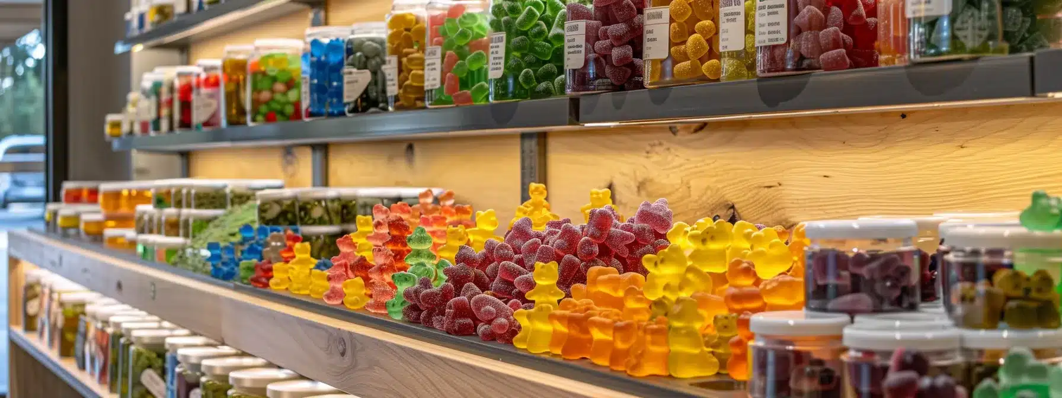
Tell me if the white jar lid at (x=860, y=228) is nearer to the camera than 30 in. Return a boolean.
false
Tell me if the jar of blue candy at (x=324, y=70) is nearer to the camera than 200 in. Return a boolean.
true
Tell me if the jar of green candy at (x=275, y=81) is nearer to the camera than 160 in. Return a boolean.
true
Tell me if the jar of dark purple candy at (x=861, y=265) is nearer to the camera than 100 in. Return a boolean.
true
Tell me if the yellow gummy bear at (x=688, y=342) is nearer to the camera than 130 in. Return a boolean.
true
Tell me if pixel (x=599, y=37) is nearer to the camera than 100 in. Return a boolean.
true
